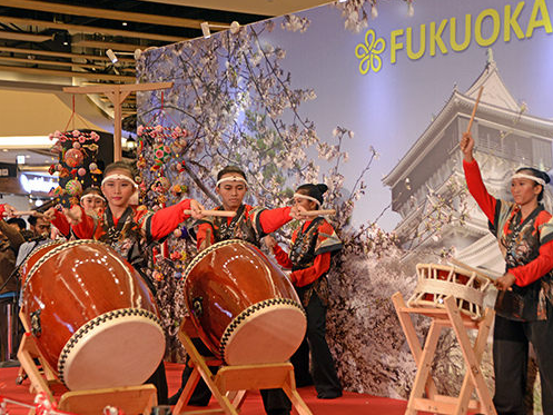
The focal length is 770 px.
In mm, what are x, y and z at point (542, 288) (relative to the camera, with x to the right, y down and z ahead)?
(1302, 399, 3842)

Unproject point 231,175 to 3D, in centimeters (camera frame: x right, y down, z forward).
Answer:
(-25, -18, 428)

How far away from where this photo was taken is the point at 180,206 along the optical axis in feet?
12.5

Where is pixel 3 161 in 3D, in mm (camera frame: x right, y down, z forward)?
(-5807, -973, 16096)

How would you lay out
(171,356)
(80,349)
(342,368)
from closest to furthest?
1. (80,349)
2. (342,368)
3. (171,356)

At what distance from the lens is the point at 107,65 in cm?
999

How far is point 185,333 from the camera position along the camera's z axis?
13.4 feet

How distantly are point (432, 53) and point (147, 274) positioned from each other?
2.14 meters

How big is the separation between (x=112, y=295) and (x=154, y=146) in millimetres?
3435

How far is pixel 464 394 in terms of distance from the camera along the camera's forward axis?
143 inches

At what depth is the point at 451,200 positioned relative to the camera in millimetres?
4549

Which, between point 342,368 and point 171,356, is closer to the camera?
point 342,368

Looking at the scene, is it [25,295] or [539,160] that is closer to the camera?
[25,295]

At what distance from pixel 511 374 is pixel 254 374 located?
138 cm

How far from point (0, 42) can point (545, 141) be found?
6.76 m

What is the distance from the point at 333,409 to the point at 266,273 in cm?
124

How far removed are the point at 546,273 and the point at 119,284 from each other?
82.4 inches

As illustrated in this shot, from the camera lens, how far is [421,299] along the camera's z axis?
374 centimetres

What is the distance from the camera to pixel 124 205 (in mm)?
3995

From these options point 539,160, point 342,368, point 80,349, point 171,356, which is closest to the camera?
point 80,349

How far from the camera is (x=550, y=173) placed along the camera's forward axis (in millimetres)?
4110

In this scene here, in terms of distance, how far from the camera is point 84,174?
6463 mm
